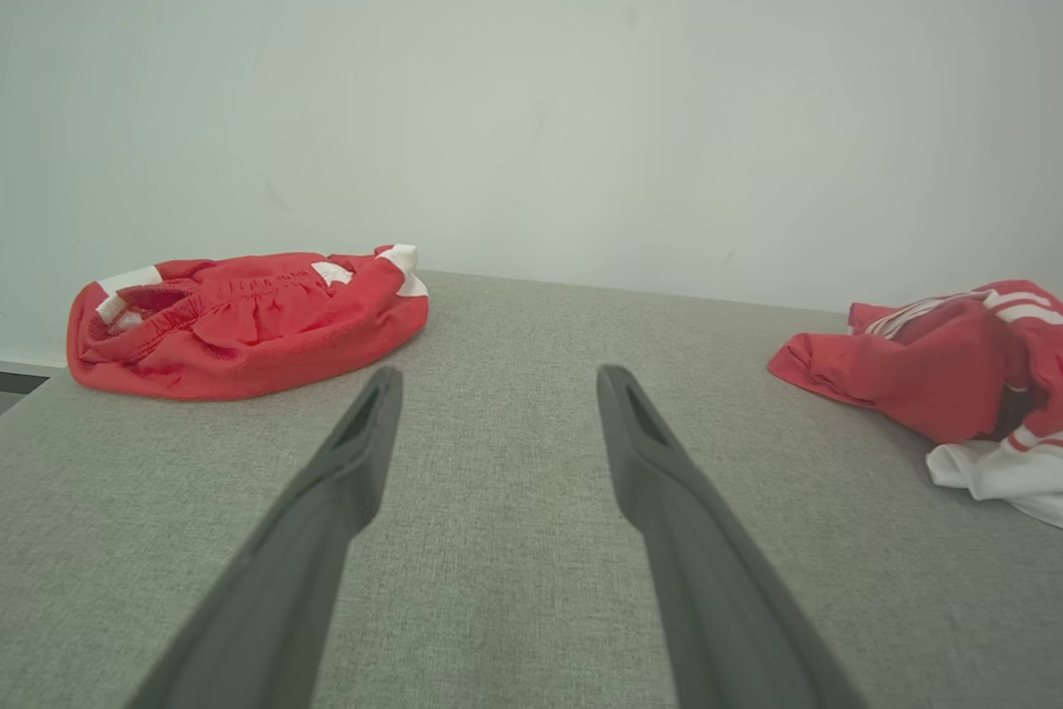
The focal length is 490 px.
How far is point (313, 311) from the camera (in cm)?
30.3
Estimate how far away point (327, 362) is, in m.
0.29
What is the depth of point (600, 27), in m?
0.51
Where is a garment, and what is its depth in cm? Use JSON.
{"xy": [249, 325], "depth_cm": 28.7}
